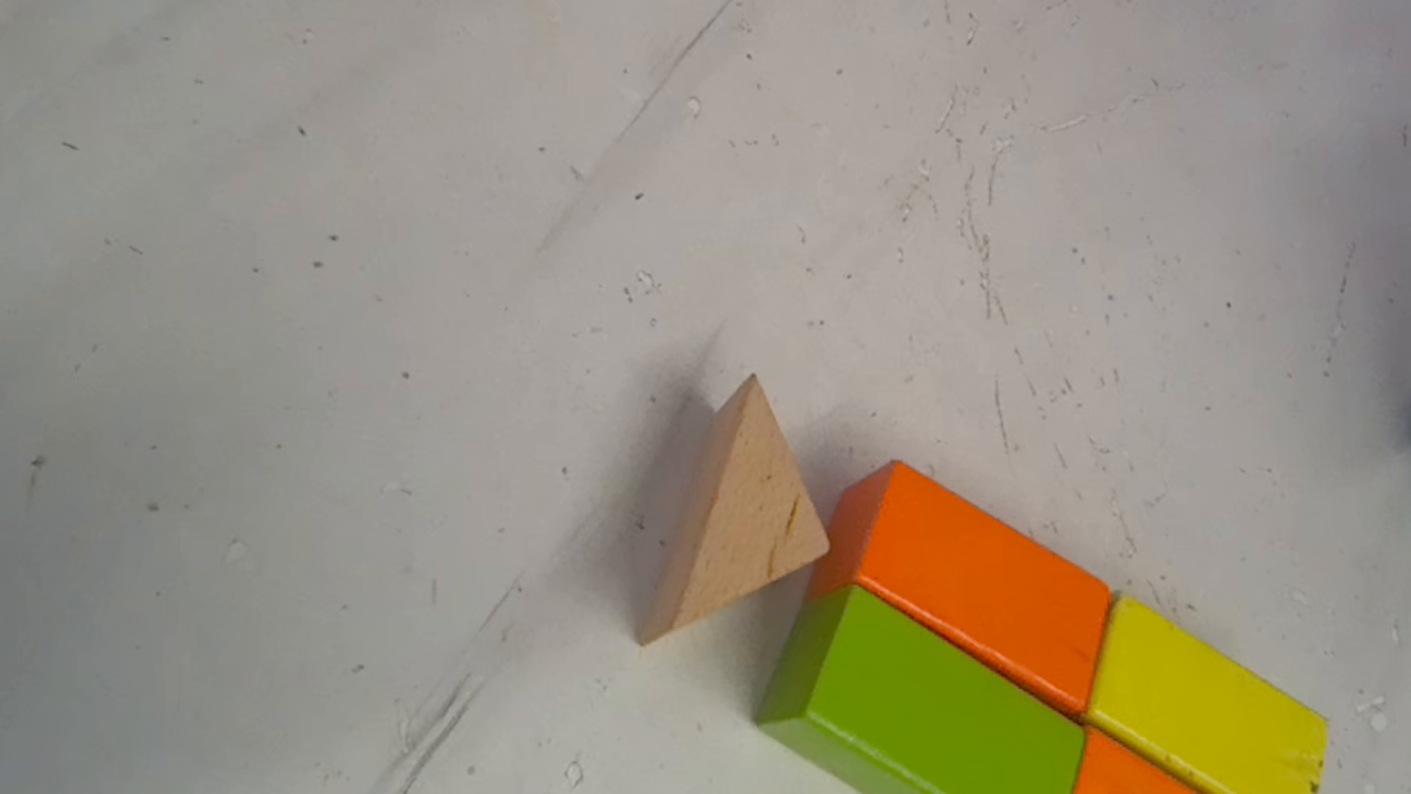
Please determine how far apart the yellow block at <1174, 697> and the orange block at <917, 543> are. Measure in cm. Digits only. 6.9
Give your best guess for how wide the yellow block at <1174, 697> is. Measure in cm. Digits only. 3.0
Compute the real length of the yellow block at <1174, 697>. Measure in cm. Digits only. 5.9
